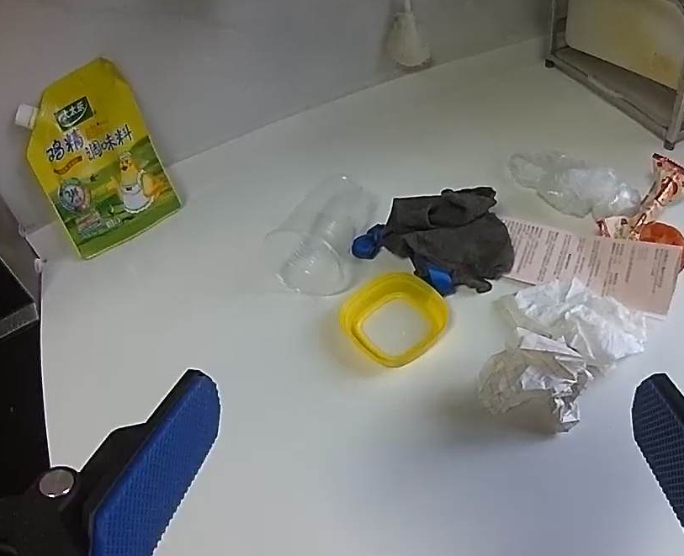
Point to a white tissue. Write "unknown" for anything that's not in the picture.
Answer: 583,320
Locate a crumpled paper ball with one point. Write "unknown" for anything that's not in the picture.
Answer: 531,387
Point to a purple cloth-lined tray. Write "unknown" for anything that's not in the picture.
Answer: unknown
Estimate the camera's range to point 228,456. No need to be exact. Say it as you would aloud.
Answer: thirty-five centimetres
